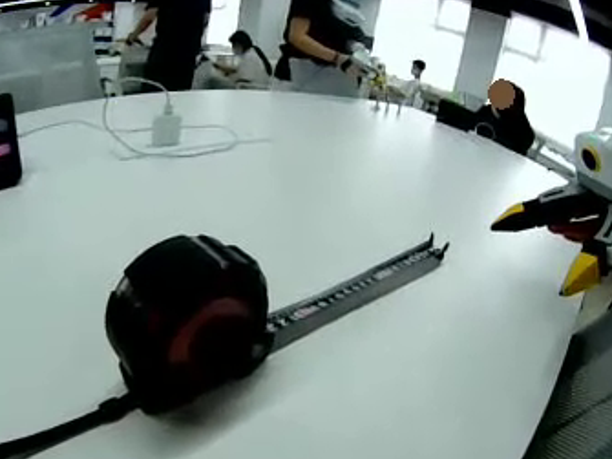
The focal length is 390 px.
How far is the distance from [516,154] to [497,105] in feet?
1.276

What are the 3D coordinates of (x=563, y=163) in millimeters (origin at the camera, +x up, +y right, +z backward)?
(587, 1863, -2339)

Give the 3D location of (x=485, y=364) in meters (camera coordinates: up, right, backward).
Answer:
(-0.100, 0.147, -0.273)

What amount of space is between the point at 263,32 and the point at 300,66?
15.927ft

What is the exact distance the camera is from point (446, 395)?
23.5cm

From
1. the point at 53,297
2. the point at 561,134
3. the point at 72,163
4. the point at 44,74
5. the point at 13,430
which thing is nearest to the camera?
the point at 13,430

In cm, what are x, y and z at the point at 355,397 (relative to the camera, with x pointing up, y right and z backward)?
(-10.2, 3.2, -22.0)

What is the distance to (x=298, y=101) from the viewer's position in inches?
50.72

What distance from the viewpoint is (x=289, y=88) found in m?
1.635

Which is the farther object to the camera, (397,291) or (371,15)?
(371,15)

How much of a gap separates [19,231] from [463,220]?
1.895 feet

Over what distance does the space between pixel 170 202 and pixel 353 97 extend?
58.44 inches

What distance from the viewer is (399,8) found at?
5842 millimetres

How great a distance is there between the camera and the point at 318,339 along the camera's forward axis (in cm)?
26.2

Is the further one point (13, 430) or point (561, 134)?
point (561, 134)

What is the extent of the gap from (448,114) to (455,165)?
104.8cm

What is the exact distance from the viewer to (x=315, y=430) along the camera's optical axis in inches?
7.56

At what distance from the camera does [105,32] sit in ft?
16.773

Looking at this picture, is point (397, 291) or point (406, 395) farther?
point (397, 291)

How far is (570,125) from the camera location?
4563mm

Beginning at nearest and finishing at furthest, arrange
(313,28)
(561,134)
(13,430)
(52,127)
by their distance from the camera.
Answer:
1. (13,430)
2. (52,127)
3. (313,28)
4. (561,134)

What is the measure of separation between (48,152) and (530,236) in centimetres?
82.0

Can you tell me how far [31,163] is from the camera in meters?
0.483
